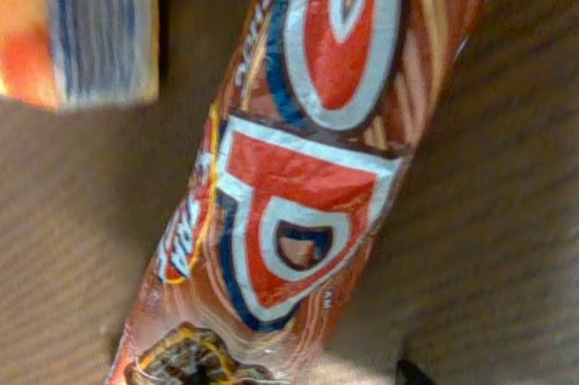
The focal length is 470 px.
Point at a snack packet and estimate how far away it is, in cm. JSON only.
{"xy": [321, 108], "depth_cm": 6.0}
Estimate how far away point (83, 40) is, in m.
0.073
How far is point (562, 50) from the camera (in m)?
0.067
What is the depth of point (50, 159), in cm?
11.5
